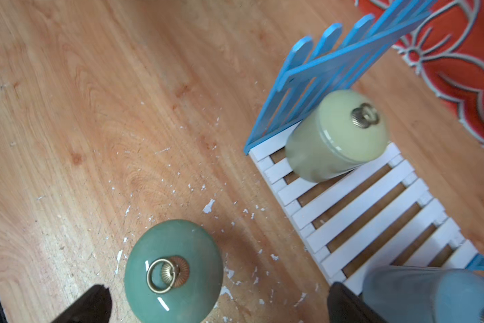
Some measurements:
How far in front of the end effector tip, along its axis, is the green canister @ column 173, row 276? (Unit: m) Roughly 0.056 metres ahead of the tips.
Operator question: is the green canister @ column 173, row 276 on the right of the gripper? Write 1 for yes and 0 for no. 0
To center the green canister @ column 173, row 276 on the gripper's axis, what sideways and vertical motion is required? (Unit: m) It's 0.034 metres left and 0.057 metres down in the gripper's frame.
